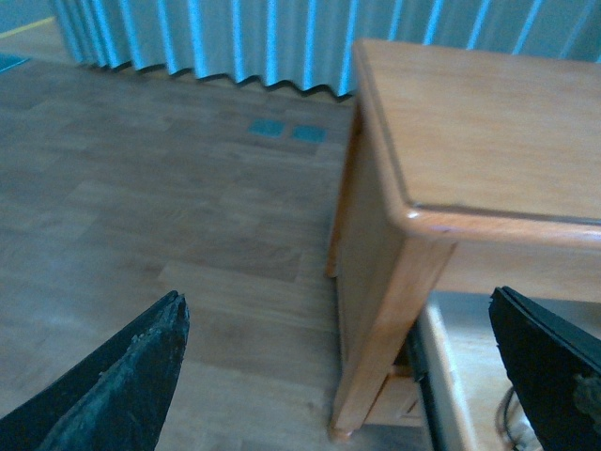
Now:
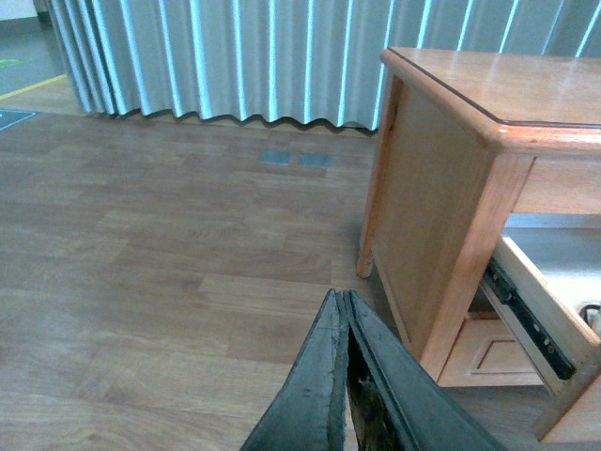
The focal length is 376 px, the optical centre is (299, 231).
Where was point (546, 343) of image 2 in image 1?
[440, 448]
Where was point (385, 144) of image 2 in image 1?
[351, 149]
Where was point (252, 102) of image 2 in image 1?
[250, 63]
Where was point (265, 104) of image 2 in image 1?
[263, 66]
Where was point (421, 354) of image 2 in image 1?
[345, 397]
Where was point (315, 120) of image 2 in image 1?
[316, 86]
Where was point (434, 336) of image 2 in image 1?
[356, 386]
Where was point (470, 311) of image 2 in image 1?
[397, 365]
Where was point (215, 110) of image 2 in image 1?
[211, 68]
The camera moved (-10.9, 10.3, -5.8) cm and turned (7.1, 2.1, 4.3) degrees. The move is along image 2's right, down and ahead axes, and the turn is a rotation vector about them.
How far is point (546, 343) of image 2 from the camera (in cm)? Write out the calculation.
In image 1: (440, 448)
Lens distortion: small
With the camera's turn undone = (440, 448) rotated by (-7.1, -2.1, -4.3) degrees = (454, 499)
Disparity in y = 499 - 343 = 156 px
Pixels from centre = 499 - 231 = 268 px
Depth = (focal length · move down - pixels from centre · move ahead) / disparity = (376 · 10.3 - 268 · (-5.8)) / 156 = (3872.8 - (-1554.4)) / 156 = 5427.2 / 156 = 34.8 cm
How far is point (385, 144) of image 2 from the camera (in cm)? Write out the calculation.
In image 1: (351, 149)
Lens distortion: small
With the camera's turn undone = (351, 149) rotated by (-7.1, -2.1, -4.3) degrees = (332, 194)
Disparity in x = 332 - 385 = -53 px
Pixels from centre = 332 - 299 = 33 px
Depth = (focal length · move right - pixels from centre · move ahead) / disparity = (376 · (-10.9) - 33 · (-5.8)) / (-53) = (-4098.4 - (-191.4)) / (-53) = -3907 / (-53) = 73.7 cm
